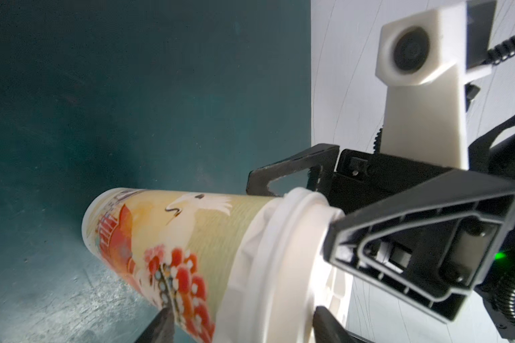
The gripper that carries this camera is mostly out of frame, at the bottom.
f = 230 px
[INFO] the rigid white lid @ (287,264) offset from gripper (L/R): 14 millimetres right
[INFO] fingertips to the leak-proof paper @ (244,251): 36 millimetres
[INFO] the rigid white lid @ (287,264) depth estimate: 75 millimetres
[INFO] Tool tip up/down in camera frame to the rigid white lid @ (287,264): up
